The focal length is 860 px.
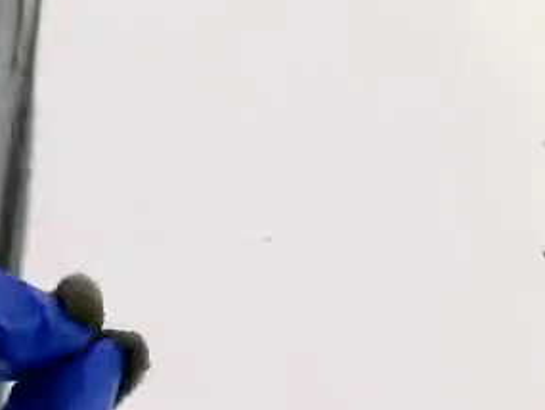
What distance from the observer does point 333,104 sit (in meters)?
0.171

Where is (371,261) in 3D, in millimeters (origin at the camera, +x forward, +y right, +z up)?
(151, 17, -10)

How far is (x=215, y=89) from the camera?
0.195 metres

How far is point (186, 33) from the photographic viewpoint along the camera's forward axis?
0.688ft

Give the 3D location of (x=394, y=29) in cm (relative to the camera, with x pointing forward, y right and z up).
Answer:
(16.9, 2.3, 3.3)

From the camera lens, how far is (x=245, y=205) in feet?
0.573

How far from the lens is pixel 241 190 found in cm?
17.7

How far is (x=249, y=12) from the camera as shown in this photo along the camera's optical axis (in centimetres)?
19.8

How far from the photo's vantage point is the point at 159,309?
178mm

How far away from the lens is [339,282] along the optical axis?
6.03 inches

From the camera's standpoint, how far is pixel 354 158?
16.2cm
